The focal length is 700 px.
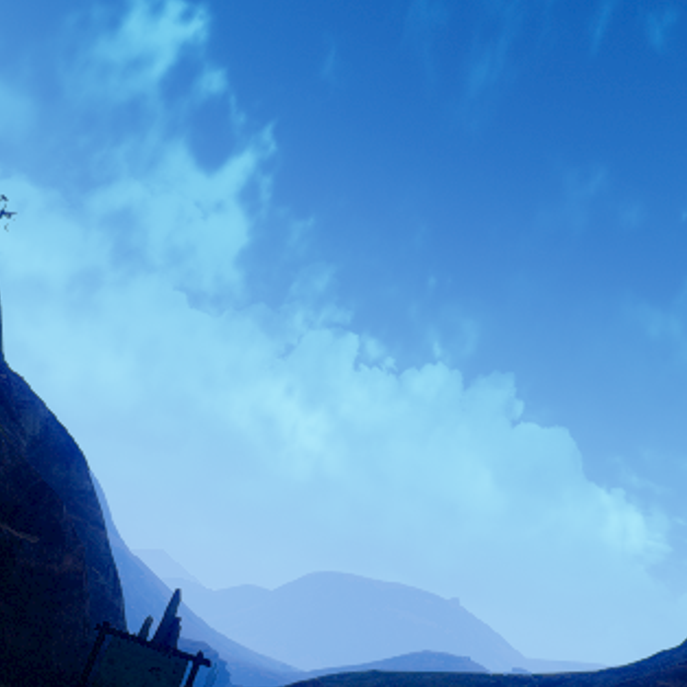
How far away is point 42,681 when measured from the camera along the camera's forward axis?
20.2 metres

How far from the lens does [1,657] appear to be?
1893 cm

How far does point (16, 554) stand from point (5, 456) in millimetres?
4671

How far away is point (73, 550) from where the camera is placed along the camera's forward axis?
2362 cm

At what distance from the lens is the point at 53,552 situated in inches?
892

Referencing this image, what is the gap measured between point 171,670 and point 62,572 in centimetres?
798

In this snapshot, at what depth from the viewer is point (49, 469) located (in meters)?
40.8

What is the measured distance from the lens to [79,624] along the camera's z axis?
22.9m

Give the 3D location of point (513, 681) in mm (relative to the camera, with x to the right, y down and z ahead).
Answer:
(12356, 24460, 50926)

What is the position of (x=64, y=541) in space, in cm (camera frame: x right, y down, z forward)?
(-919, 653, 2351)

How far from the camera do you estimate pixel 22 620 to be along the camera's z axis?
20.4m

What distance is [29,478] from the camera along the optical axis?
24.5m

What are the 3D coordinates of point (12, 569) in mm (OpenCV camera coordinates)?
(-9393, 6425, 20258)

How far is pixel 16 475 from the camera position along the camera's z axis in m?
24.1
